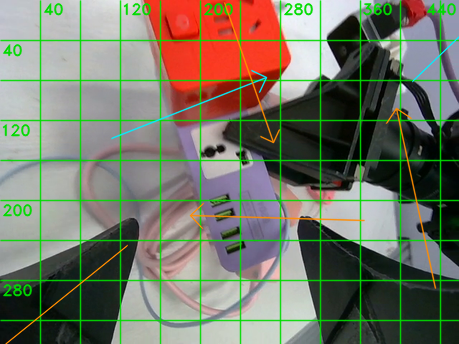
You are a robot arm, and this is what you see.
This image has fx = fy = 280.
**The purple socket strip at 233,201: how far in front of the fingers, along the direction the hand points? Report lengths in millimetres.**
26mm forward.

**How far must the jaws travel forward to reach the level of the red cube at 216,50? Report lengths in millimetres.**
40mm ahead.

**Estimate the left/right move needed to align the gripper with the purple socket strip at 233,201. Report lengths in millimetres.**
8mm to the right, roughly.

